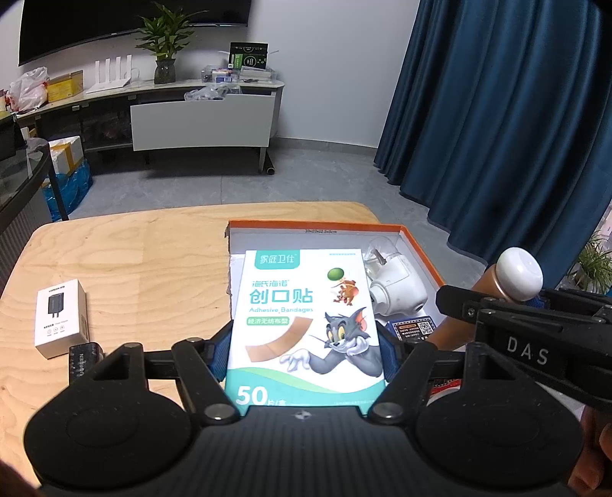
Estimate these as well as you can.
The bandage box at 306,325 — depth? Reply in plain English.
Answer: 128 millimetres.
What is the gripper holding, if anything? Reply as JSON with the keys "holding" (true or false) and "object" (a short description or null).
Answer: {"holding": true, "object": "box of adhesive bandages with a cartoon cat and mouse on it"}
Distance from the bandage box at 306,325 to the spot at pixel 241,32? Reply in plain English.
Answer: 1570 millimetres or so.
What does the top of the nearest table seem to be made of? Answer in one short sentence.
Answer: It seems to be made of light-coloured wood.
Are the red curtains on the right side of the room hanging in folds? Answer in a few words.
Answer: Yes, but they're blue, not red.
